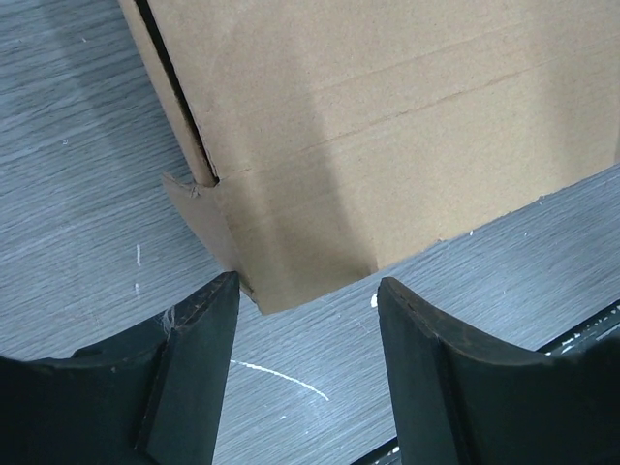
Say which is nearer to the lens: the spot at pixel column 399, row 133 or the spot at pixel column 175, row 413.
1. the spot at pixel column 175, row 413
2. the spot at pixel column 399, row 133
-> 1
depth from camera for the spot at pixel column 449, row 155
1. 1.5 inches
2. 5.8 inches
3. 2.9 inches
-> 2
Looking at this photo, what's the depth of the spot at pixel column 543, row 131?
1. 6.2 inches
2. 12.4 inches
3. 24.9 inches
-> 1
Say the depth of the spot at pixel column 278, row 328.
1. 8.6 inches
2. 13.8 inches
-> 1
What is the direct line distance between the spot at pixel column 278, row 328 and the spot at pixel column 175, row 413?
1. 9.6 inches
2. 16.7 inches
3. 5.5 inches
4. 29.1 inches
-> 3
